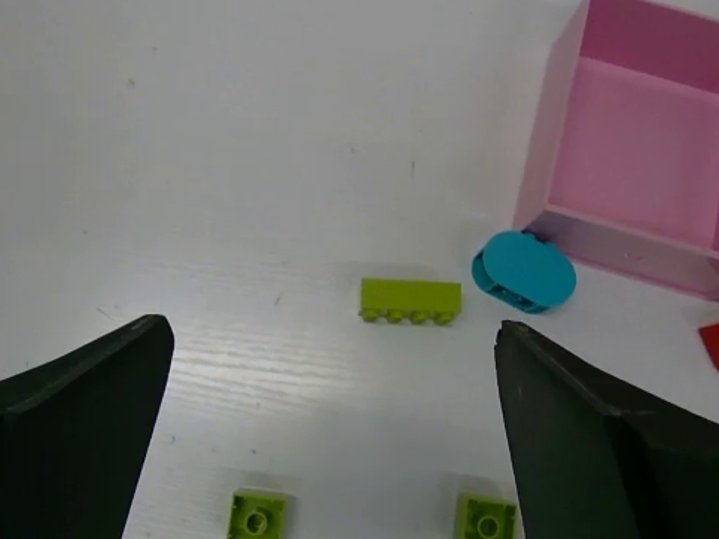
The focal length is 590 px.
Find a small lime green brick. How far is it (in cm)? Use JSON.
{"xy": [255, 527], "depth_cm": 34.3}
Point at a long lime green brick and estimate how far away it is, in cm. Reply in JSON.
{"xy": [420, 301], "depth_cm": 36.7}
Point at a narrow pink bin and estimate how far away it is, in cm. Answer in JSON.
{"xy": [658, 182], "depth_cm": 42.6}
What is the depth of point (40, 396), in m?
0.091
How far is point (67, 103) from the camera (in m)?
0.422
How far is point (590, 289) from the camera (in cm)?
40.6
